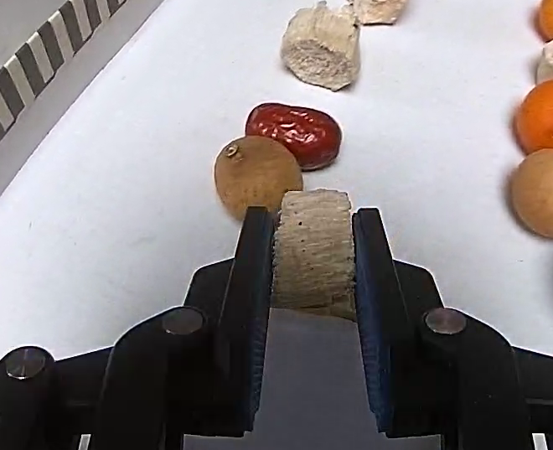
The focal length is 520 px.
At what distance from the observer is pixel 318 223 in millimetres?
114

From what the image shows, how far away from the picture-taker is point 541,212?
0.14 meters

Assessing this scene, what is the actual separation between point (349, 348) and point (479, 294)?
0.04 metres

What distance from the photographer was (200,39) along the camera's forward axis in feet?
0.59

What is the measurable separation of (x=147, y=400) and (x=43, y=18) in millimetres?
1481

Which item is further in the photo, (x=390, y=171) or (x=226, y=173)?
(x=390, y=171)

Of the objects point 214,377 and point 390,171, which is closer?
point 214,377

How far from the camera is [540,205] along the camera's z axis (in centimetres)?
13.6

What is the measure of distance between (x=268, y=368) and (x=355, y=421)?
0.03 meters

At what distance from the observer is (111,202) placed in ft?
0.49

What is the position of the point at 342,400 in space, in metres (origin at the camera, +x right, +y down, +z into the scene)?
(0.016, 0.046, 0.129)

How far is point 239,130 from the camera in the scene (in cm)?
16.3

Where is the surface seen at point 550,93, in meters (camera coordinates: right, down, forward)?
(0.090, -0.040, 0.149)

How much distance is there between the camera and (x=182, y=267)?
0.466 feet

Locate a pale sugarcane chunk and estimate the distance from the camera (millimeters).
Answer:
(313, 256), 112 millimeters

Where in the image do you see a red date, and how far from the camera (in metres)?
(295, 134), 0.147 metres

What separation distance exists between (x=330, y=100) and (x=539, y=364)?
11.9cm

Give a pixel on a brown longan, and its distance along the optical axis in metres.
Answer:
(257, 178), 0.133 metres

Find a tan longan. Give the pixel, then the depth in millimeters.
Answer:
(552, 193), 133 millimeters

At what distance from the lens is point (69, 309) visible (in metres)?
0.13

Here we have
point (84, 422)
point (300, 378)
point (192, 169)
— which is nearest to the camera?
point (84, 422)
